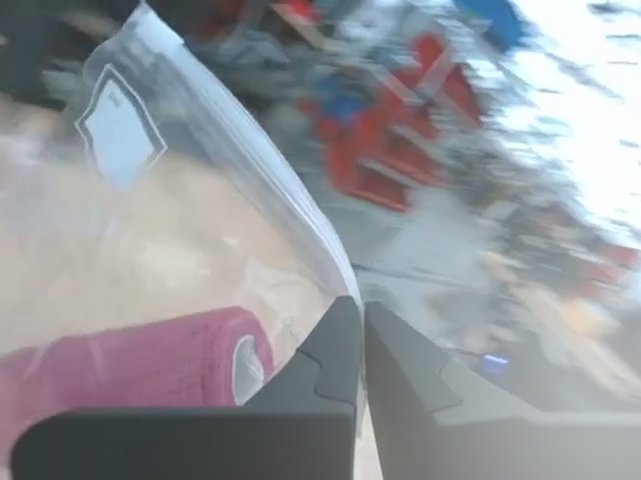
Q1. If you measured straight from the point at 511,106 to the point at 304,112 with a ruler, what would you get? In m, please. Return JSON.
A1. {"result_m": 1.88}

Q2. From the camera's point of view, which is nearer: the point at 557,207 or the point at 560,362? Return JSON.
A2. {"result": "point at 560,362"}

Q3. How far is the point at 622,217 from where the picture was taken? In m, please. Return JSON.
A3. {"result_m": 3.54}

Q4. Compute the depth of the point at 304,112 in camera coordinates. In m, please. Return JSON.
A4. {"result_m": 3.52}

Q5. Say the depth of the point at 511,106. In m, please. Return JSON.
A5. {"result_m": 3.88}

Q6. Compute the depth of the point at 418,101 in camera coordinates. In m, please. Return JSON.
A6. {"result_m": 3.01}

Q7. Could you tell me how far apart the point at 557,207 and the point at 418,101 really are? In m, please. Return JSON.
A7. {"result_m": 1.76}

